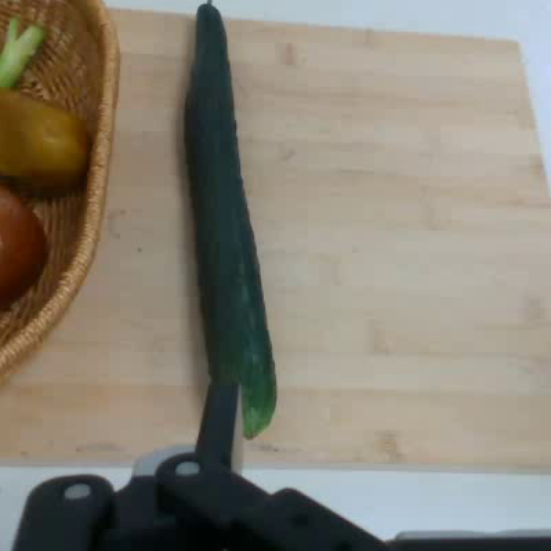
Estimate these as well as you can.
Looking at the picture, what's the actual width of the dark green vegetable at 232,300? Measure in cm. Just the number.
3.5
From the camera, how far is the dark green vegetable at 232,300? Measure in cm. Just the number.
49.5
